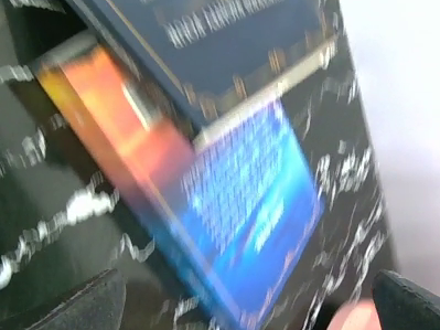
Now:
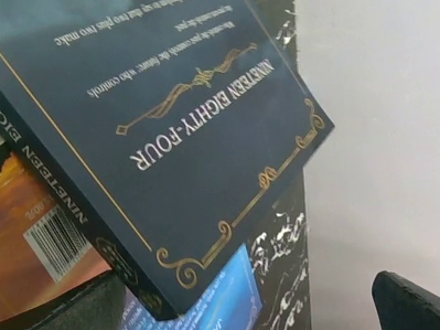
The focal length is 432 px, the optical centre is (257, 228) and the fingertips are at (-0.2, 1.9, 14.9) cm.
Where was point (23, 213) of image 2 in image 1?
[121, 77]
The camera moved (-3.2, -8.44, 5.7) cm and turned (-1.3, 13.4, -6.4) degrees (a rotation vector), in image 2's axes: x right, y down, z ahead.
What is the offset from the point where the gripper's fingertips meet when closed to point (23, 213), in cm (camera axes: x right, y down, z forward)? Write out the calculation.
Match in image 1: (121, 77)
Lens distortion: small
Corrected for the turn = (121, 77) rotated by (1.3, -13.4, 6.4) degrees = (18, 27)
Parallax in y = 27 - 213 = -186 px
Pixels from centre = 27 - 228 = -201 px
Depth = (focal length * move down - pixels from centre * move ahead) / parallax = (432 * (-8.44) - (-201) * 5.7) / (-186) = (-3646.08 - (-1145.7)) / (-186) = -2500.38 / (-186) = 13.4 cm
Right of the camera = (x - centre x) * depth / focal length = (23 - 257) * 13.4 / 432 = -7.3 cm
Down from the camera = (y - centre y) * depth / focal length = (213 - 228) * 13.4 / 432 = -0.5 cm
Offset = (right, down, depth) - fingertips = (-7.3, -0.5, 13.4) - (-0.2, 1.9, 14.9) = (-7.1, -2.4, -1.5) cm
Between the fingers? no
